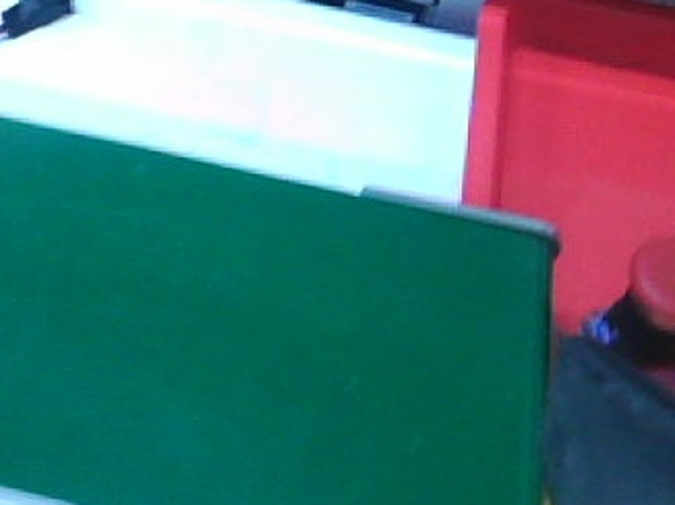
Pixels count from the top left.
Question: answer left or right: which way must the connector at (44, 5) move to be horizontally centred in the image?
Answer: Right

Question: The green conveyor belt at (247, 359) is fixed. To meet it, should the connector at (44, 5) go farther from the camera or closer to the camera? Reply with one of those two words.
Answer: Closer

Question: Which is it in the photo: is the connector at (44, 5) to the left or to the right of the green conveyor belt at (247, 359)?
Answer: Left

Question: Which vertical direction in the image is the connector at (44, 5) from the green conveyor belt at (247, 359)? Answer up or down.
Answer: Up

